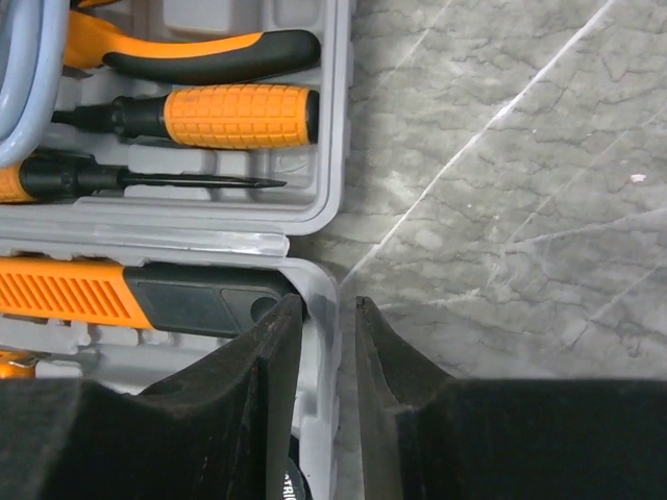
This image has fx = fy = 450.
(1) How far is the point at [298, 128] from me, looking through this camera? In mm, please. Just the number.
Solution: 154
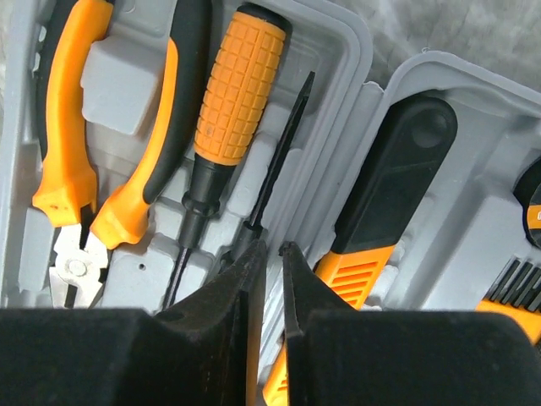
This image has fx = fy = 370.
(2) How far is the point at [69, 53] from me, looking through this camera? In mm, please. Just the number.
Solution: 134
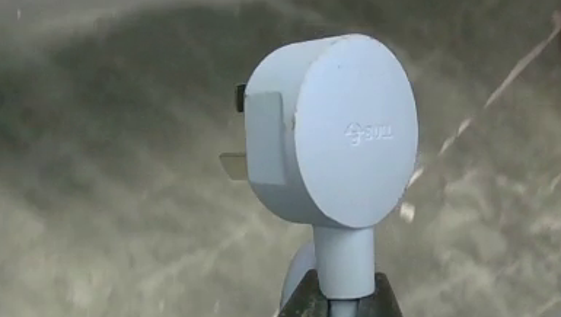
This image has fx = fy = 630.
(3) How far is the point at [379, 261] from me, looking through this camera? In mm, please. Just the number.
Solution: 263
